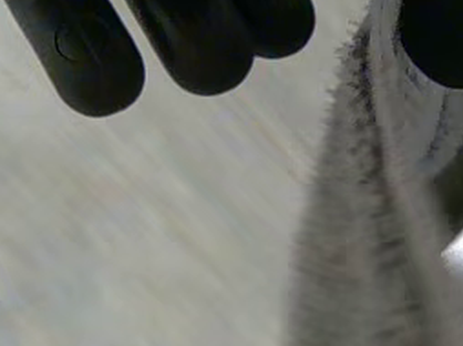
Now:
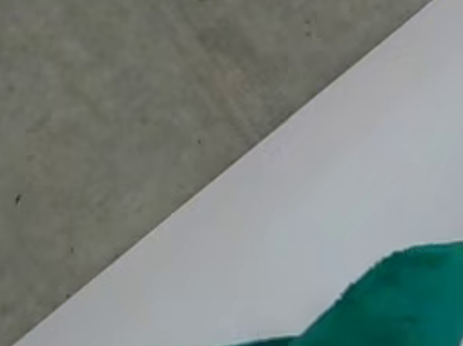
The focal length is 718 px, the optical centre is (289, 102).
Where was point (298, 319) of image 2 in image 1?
out of view
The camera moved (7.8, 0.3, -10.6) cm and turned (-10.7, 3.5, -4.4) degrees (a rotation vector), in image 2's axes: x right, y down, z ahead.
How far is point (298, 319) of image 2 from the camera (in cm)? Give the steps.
Match in image 1: out of view, so can't triangulate
Estimated depth ≈ 37.5 cm
